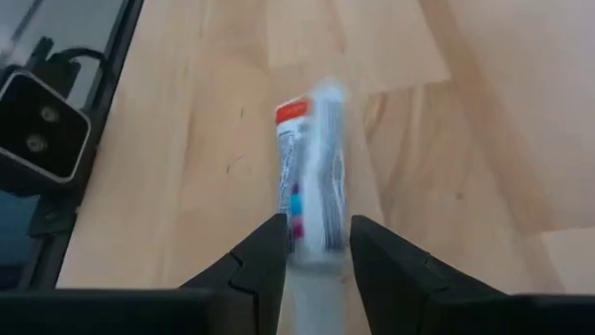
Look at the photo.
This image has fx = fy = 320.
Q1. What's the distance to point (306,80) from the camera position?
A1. Point (306,80) lies at roughly 17.4 centimeters from the camera.

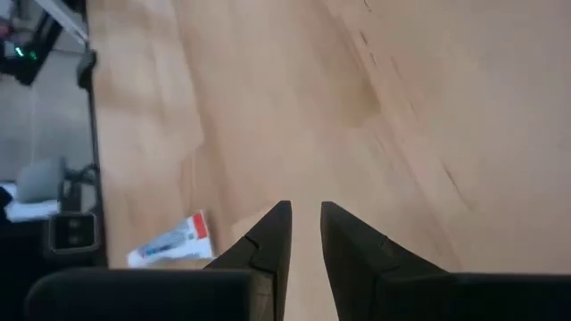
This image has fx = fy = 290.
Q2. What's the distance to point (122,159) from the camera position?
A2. Point (122,159) lies at roughly 33.4 centimeters from the camera.

